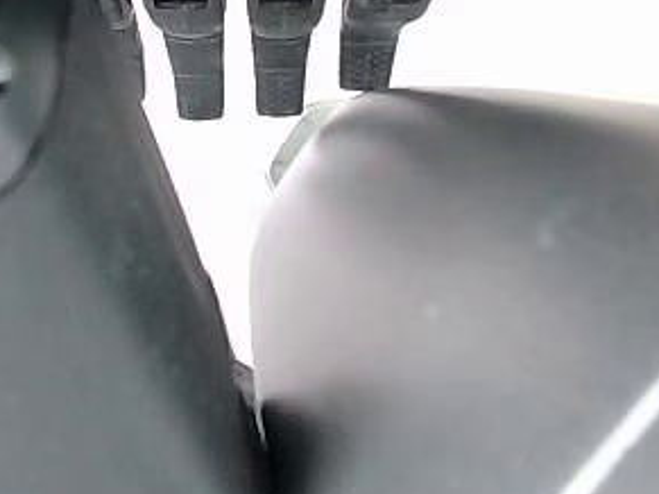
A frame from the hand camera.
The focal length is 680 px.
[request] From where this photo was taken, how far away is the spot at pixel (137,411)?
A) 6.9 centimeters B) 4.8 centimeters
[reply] A)
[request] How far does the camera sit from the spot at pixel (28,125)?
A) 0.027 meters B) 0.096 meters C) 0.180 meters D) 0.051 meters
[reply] D)
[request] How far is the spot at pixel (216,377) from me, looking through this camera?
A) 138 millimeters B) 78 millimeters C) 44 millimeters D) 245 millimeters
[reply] B)
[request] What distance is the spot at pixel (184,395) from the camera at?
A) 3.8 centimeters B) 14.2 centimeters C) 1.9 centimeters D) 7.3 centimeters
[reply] D)
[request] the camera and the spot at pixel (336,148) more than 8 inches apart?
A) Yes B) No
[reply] B)
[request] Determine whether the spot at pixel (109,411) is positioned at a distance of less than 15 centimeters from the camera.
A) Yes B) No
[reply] A)
